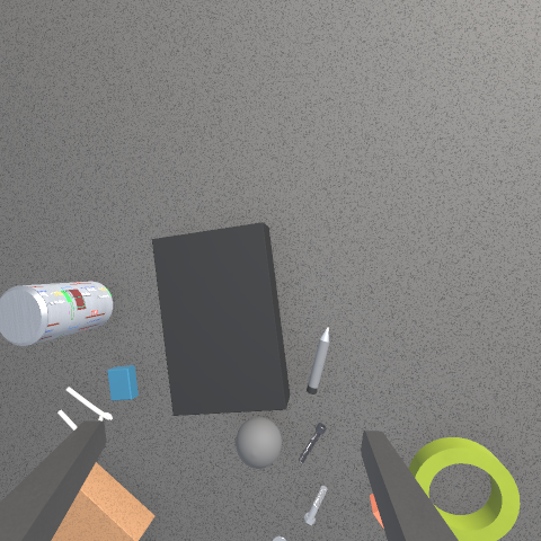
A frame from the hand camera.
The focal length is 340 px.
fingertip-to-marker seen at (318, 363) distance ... 11.9 inches
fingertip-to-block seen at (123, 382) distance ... 15.2 inches
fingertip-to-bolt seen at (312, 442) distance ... 13.4 inches
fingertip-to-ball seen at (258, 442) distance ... 11.6 inches
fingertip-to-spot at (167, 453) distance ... 16.1 inches
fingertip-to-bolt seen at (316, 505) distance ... 15.0 inches
